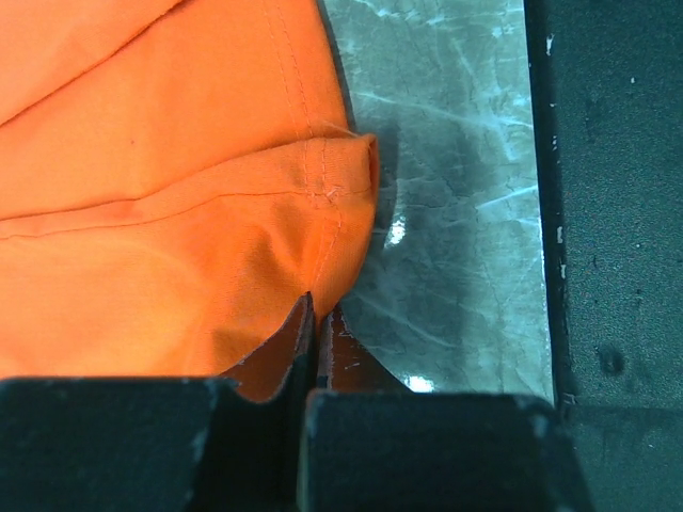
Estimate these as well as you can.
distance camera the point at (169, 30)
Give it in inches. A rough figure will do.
That's 6 in.
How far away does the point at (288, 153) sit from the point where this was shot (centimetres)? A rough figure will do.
Approximately 14 cm.
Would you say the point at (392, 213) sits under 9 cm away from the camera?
no
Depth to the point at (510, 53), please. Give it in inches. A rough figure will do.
Close to 5 in.
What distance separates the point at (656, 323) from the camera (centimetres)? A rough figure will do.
12 cm from the camera.
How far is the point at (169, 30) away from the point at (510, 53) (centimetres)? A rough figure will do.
I get 12 cm.
